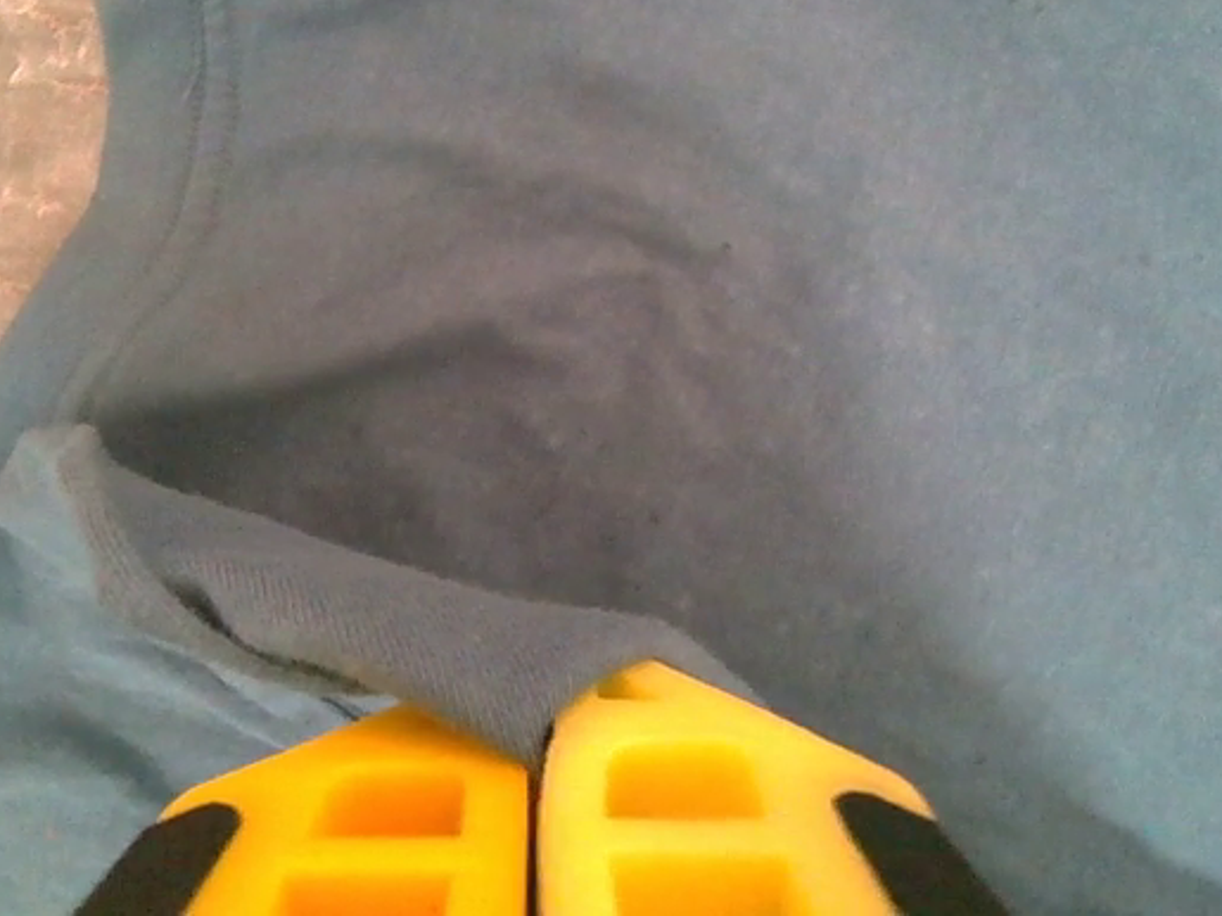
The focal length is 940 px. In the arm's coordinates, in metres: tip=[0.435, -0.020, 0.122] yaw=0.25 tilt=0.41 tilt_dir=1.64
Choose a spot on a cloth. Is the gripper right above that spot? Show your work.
Cloth: pixel (713, 210)
Where the gripper would land: (503, 488)
Gap right in the picture ≈ 0.046 m
Gap up in the picture ≈ 0.058 m
Picture right, in the arm's axes = (cos(yaw), sin(yaw)) = (cos(0.25), sin(0.25)) = (0.969, 0.247)
Picture up, in the arm's axes = (-sin(yaw), cos(yaw)) = (-0.247, 0.969)
Move = gap right × picture right + gap up × picture up = 0.046 × (0.969, 0.247) + 0.058 × (-0.247, 0.969) = (0.030, 0.068) m
New position = tip + move = (0.435, -0.020) + (0.030, 0.068) = (0.465, 0.048) m
Length of the move = √(0.030² + 0.068²) = 0.074 m
Lined up (within 0.02 m)? 0.074 ≥ 0.02, so no
